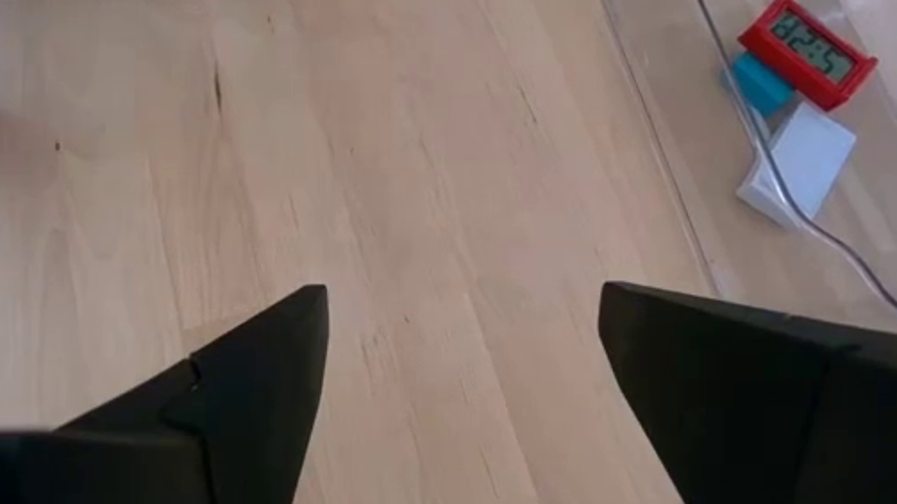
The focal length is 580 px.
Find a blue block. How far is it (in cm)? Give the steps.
Position in the image: (767, 92)
Edges: (736, 61), (782, 106)
Size in pixels = sqrt((782 - 736)^2 + (106 - 61)^2) = 64 px
Physical size: about 3.5 cm
Depth = focal length * physical size / size in pixels = 580 * 3.5 / 64 = 31.7 cm
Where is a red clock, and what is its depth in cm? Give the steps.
Position in the image: (796, 45)
Edges: (762, 17), (855, 89)
Size in pixels = sqrt((855 - 762)^2 + (89 - 17)^2) = 118 px
Physical size: about 6.2 cm
Depth = focal length * physical size / size in pixels = 580 * 6.2 / 118 = 30.5 cm
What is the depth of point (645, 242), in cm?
31.0
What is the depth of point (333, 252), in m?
0.30
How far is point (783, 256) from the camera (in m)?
0.31
